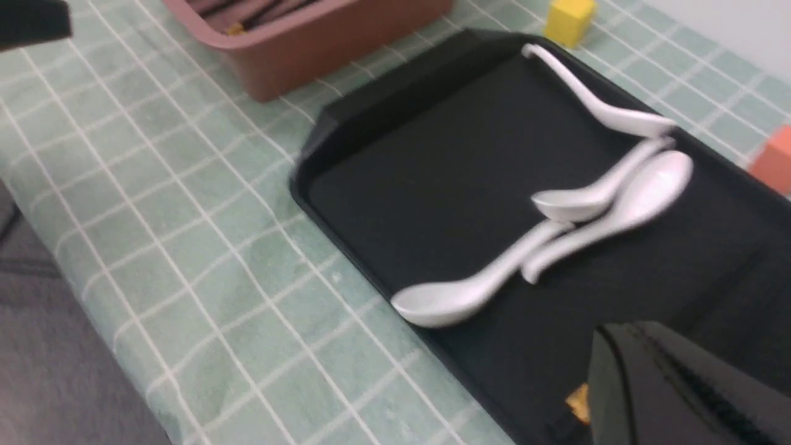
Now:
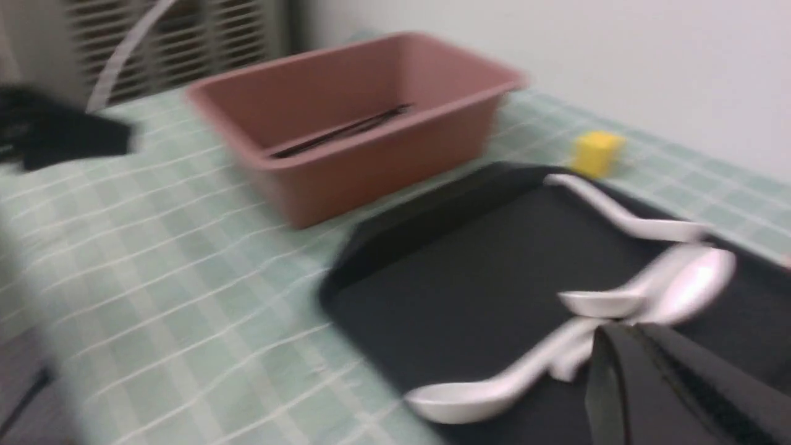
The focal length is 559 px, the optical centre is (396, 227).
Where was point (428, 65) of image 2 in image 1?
out of view
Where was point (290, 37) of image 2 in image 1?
out of view
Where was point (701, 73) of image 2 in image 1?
out of view
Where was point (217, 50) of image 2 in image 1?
out of view
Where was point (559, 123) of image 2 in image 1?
out of view
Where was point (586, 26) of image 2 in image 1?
out of view
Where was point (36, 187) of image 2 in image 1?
out of view
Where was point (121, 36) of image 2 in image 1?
out of view
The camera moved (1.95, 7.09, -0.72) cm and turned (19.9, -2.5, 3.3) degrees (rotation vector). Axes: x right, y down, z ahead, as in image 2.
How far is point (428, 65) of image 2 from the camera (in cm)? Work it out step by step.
In image 1: out of view, so can't triangulate
Depth ≈ 62.2 cm
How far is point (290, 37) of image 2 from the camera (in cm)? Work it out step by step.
In image 1: out of view, so can't triangulate
Depth ≈ 110.8 cm
